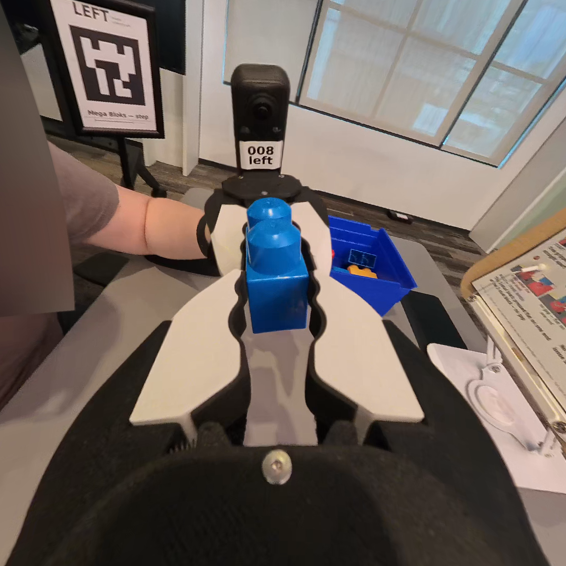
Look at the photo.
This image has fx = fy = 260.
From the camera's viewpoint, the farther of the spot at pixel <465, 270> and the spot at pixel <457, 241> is the spot at pixel <457, 241>.
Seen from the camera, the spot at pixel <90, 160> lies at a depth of 2.25 m.
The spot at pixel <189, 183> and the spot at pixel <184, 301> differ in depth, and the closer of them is the spot at pixel <184, 301>.
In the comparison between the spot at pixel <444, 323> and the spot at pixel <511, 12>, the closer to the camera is the spot at pixel <444, 323>.
